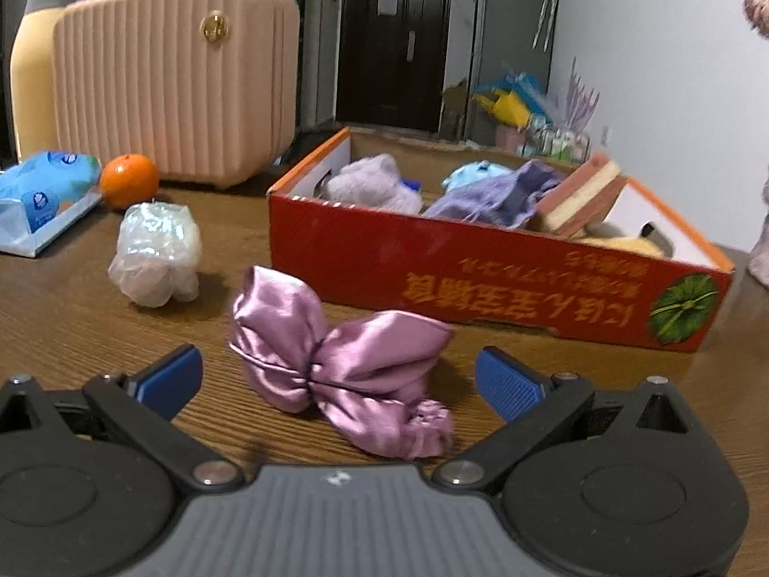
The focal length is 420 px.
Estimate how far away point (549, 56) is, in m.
2.403
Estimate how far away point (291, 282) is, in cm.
18.6
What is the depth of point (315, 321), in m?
0.183
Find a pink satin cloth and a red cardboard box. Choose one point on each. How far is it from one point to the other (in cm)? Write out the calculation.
Pink satin cloth: at (362, 371), depth ≈ 16.4 cm
Red cardboard box: at (359, 256), depth ≈ 25.1 cm
Offset across the image ≈ 4.5 cm
Depth offset = 25.1 - 16.4 = 8.7 cm
Distance = √(offset across the image² + depth offset²) = √(4.5² + 8.7²) = 9.8 cm
